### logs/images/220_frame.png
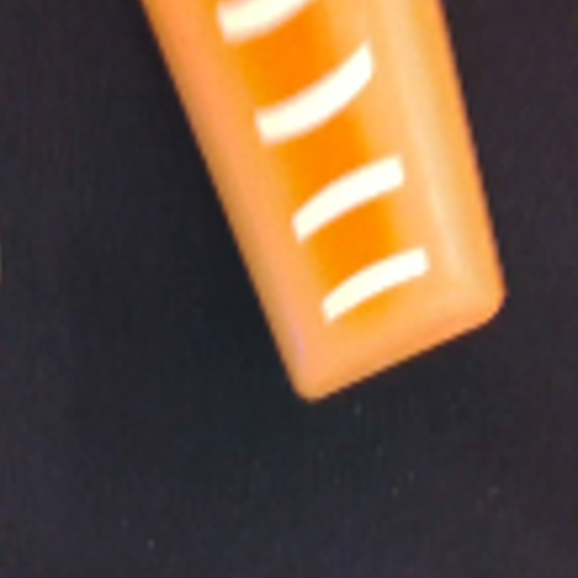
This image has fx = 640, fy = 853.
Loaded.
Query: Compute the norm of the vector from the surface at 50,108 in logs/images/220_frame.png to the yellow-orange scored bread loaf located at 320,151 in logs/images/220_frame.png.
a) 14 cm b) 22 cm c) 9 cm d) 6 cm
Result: d) 6 cm
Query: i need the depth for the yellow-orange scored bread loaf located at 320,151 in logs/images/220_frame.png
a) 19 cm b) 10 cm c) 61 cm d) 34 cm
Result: b) 10 cm
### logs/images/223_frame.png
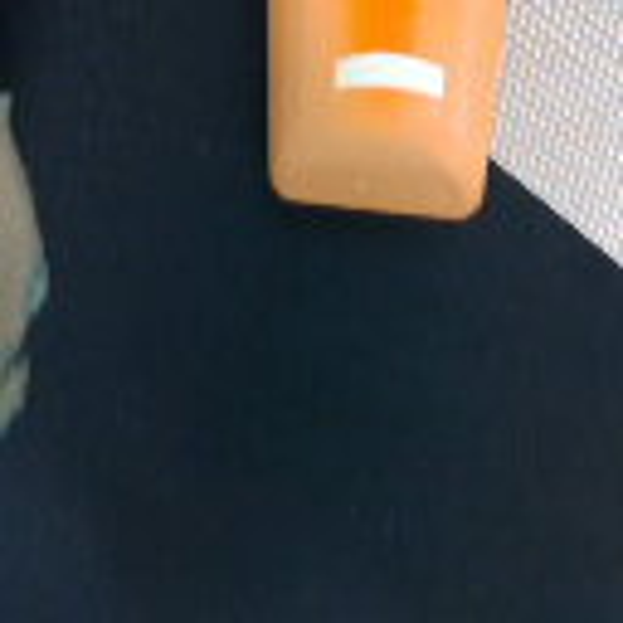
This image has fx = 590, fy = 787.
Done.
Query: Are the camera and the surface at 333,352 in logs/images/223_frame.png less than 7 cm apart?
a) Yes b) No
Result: b) No
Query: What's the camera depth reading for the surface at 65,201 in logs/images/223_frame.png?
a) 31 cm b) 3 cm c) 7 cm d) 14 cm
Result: d) 14 cm
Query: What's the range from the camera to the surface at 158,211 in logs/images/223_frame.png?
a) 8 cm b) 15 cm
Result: b) 15 cm
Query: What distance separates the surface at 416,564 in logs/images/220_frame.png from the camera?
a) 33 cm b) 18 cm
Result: b) 18 cm
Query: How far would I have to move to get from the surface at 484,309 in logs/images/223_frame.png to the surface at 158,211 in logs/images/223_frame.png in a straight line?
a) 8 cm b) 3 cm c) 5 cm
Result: a) 8 cm
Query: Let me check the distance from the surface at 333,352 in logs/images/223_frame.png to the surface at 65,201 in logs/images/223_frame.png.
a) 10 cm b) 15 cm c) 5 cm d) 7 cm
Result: d) 7 cm
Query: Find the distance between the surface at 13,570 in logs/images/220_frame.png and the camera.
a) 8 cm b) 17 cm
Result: b) 17 cm
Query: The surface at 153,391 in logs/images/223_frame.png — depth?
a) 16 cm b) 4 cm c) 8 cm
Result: a) 16 cm
